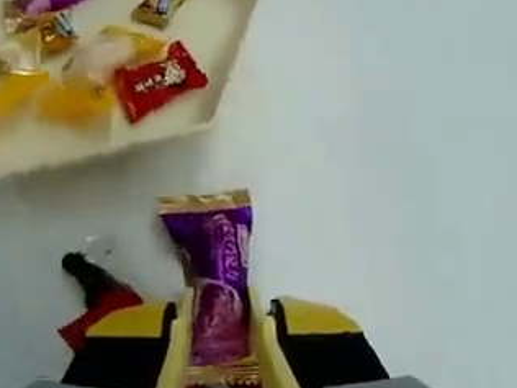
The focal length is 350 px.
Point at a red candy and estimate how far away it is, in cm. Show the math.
Pixel: (146, 85)
Edge pixels: (119, 100), (193, 61)
Apparent size = sqrt((193 - 119)^2 + (100 - 61)^2) = 84 px
Real size ≈ 4.3 cm
Distance from the camera = focal length * real size / apparent size = 350 * 4.3 / 84 = 17.9 cm
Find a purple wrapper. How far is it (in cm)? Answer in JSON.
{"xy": [211, 236], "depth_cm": 13.9}
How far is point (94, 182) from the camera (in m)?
0.164
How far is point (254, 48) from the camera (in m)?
0.207
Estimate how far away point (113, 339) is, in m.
0.077
